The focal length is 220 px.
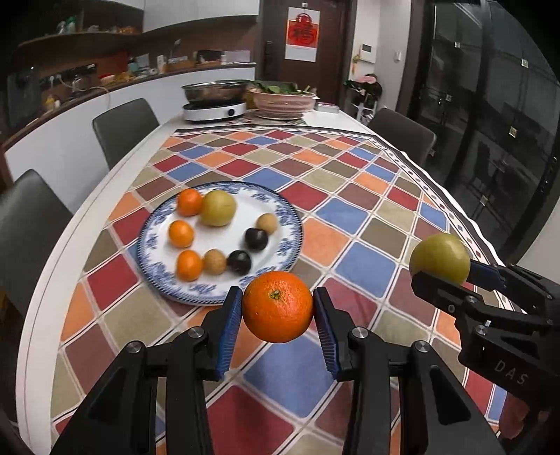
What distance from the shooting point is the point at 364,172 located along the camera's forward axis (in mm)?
442

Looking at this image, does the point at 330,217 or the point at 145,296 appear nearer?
the point at 145,296

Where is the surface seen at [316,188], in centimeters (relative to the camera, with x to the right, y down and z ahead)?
(6.9, -8.7, 36.9)

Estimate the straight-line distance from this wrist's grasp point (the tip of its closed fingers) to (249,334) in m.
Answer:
0.082

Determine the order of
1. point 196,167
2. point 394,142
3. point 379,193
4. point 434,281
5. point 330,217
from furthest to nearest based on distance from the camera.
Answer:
point 394,142, point 196,167, point 379,193, point 330,217, point 434,281

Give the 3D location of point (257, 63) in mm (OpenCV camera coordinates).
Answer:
(-189, -1670, 1548)

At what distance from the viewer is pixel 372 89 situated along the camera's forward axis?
1556mm

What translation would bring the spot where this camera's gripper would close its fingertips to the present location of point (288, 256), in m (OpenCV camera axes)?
(0.012, -0.014, 0.110)

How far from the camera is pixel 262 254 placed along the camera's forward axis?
0.251 m

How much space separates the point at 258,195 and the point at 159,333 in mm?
236

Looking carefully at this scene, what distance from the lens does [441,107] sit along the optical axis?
1.069 metres

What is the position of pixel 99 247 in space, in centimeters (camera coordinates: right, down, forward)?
(-26.6, 1.4, 24.1)

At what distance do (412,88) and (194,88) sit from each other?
1.751 meters

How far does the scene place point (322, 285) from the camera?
229mm

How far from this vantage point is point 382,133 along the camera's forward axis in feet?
2.423

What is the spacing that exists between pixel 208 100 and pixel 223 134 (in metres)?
0.204

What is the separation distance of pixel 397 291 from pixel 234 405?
0.703ft

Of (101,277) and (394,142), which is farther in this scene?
(394,142)

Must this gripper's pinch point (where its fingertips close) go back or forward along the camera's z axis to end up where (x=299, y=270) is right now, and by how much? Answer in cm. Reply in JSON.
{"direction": "forward", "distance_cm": 11.2}

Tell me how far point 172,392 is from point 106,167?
4.367 feet

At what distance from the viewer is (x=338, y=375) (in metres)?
0.061

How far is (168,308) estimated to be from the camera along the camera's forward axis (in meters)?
0.195

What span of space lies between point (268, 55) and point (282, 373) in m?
2.471

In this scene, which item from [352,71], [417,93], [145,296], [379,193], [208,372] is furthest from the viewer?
[352,71]

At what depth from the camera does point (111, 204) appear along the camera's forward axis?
0.313m

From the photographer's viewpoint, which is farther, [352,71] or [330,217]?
[352,71]

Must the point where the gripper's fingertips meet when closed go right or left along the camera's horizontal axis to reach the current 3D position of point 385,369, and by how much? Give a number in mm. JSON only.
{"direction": "right", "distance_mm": 35}
